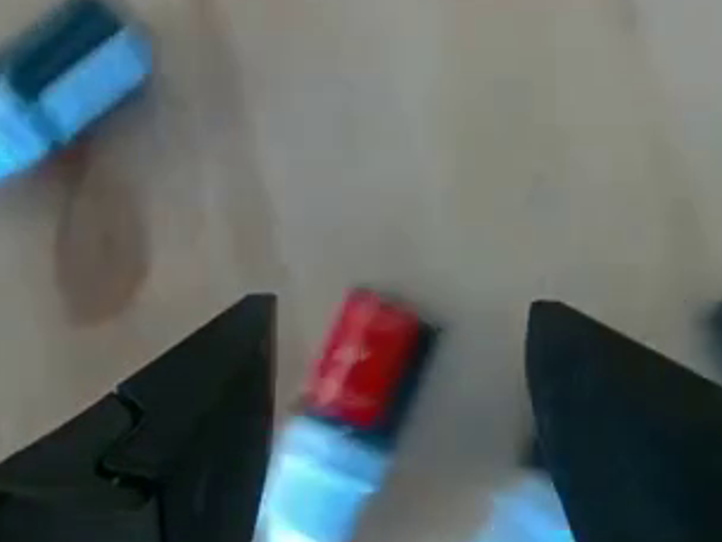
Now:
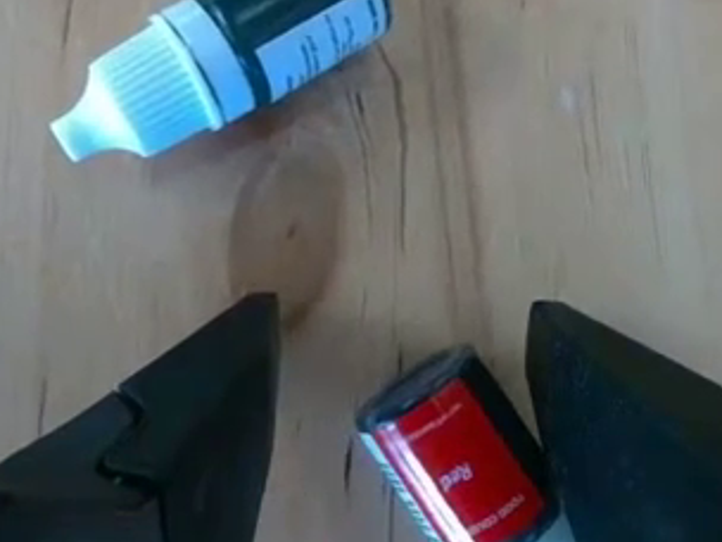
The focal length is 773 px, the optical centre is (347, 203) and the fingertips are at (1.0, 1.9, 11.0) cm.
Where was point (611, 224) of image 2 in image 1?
[378, 190]
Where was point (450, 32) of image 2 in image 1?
[222, 56]
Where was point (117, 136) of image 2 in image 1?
out of view
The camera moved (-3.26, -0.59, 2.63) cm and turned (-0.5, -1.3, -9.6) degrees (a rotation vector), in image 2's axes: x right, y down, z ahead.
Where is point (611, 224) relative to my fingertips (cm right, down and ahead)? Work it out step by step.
Same point in image 1: (378, 190)
Lens distortion: small
With the camera's turn undone = (378, 190) rotated by (0.5, 1.3, 9.6) degrees = (398, 190)
Parallax in x = 398 − 611 = -213 px
Pixels from centre = 398 − 347 = 51 px
Depth = (focal length × move right − pixels from centre × move ahead) ÷ parallax = (773 × (-3.26) − 51 × 2.63) ÷ (-213) = (-2519.98 − 134.13) ÷ (-213) = -2654.11 ÷ (-213) = 12.5 cm
Right of the camera = (x − centre x) × depth ÷ focal length = (611 − 347) × 12.5 ÷ 773 = 4.3 cm
Down from the camera = (y − centre y) × depth ÷ focal length = (224 − 203) × 12.5 ÷ 773 = 0.3 cm
Offset = (right, down, depth) − fingertips = (4.3, 0.3, 12.5) − (1.0, 1.9, 11.0) = (3.3, -1.6, 1.5) cm
Between the fingers? no
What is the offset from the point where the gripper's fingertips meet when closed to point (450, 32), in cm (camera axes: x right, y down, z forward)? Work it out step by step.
Same point in image 1: (222, 56)
Lens distortion: small
With the camera's turn undone = (222, 56) rotated by (0.5, 1.3, 9.6) degrees = (266, 32)
Parallax in x = 266 − 450 = -184 px
Pixels from centre = 266 − 347 = -81 px
Depth = (focal length × move right − pixels from centre × move ahead) ÷ parallax = (773 × (-3.26) − (-81) × 2.63) ÷ (-184) = (-2519.98 − (-213.03)) ÷ (-184) = -2306.95 ÷ (-184) = 12.5 cm
Right of the camera = (x − centre x) × depth ÷ focal length = (450 − 347) × 12.5 ÷ 773 = 1.7 cm
Down from the camera = (y − centre y) × depth ÷ focal length = (32 − 203) × 12.5 ÷ 773 = -2.8 cm
Offset = (right, down, depth) − fingertips = (1.7, -2.8, 12.5) − (1.0, 1.9, 11.0) = (0.7, -4.7, 1.5) cm
Between the fingers? no
